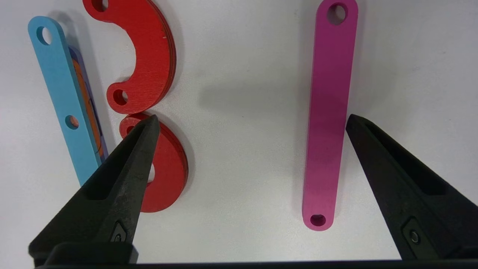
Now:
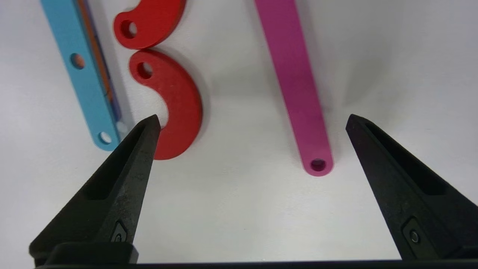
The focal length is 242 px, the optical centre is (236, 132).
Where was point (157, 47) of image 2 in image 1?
[146, 111]
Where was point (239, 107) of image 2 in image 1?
[222, 167]
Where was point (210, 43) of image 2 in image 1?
[195, 110]
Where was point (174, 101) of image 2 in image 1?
[161, 161]
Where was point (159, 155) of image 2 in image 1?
[145, 209]
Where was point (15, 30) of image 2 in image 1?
[17, 89]
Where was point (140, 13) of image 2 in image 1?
[132, 83]
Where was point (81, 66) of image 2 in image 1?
[75, 126]
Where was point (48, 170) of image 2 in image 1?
[36, 216]
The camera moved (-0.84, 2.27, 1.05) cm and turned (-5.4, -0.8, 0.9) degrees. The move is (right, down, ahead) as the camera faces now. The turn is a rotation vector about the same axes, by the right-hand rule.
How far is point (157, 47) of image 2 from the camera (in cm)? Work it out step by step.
Same point in image 1: (146, 111)
Lens distortion: small
Corrected for the turn = (146, 111) rotated by (5.4, 0.8, -0.9) degrees = (148, 89)
Disparity in y = 89 - 47 = 42 px
Pixels from centre = 89 - 132 = -43 px
Depth = (focal length * move down - pixels from centre * move ahead) / disparity = (242 * 2.27 - (-43) * 1.05) / 42 = (549.34 - (-45.15)) / 42 = 594.49 / 42 = 14.2 cm
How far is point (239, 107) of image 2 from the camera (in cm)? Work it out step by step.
Same point in image 1: (222, 167)
Lens distortion: small
Corrected for the turn = (222, 167) rotated by (5.4, 0.8, -0.9) degrees = (226, 144)
Disparity in y = 144 - 107 = 37 px
Pixels from centre = 144 - 132 = 12 px
Depth = (focal length * move down - pixels from centre * move ahead) / disparity = (242 * 2.27 - 12 * 1.05) / 37 = (549.34 - 12.6) / 37 = 536.74 / 37 = 14.5 cm
